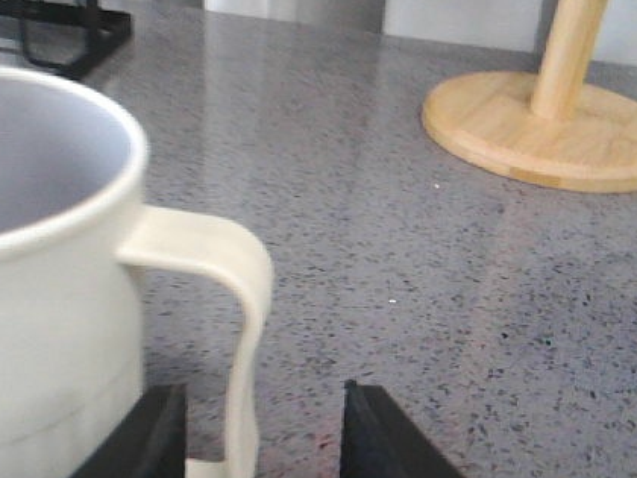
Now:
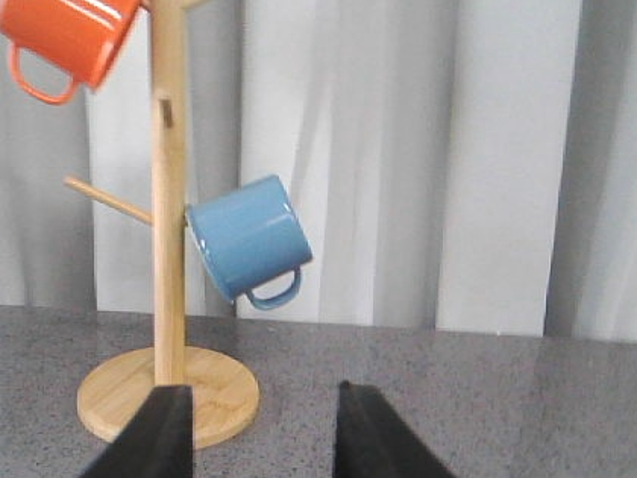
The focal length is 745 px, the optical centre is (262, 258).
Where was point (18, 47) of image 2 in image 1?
out of view
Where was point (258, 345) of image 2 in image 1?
[627, 89]
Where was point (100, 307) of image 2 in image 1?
[391, 32]
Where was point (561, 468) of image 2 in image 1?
out of view
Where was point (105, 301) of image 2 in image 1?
[397, 25]
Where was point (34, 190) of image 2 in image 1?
out of view
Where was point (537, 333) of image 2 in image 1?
out of view
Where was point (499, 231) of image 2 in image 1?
out of view
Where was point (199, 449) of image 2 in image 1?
[627, 193]
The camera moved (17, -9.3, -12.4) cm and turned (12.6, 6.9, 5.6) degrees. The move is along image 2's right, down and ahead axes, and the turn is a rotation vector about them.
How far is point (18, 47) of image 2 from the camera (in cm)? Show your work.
Same point in image 1: out of view, so can't triangulate
Depth ≈ 45.1 cm
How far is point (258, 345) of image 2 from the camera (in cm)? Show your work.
Same point in image 1: (627, 89)
Lens distortion: small
With the camera's turn undone = (627, 89) rotated by (-12.6, -6.9, -5.6) degrees = (504, 232)
Parallax in x = 504 - 258 = 246 px
Pixels from centre = 504 - 262 = 242 px
Depth = (focal length · move right - pixels from centre · move ahead) / parallax = (745 · 17 - 242 · (-12.4)) / 246 = (12665 - (-3000.8)) / 246 = 15665.8 / 246 = 63.7 cm
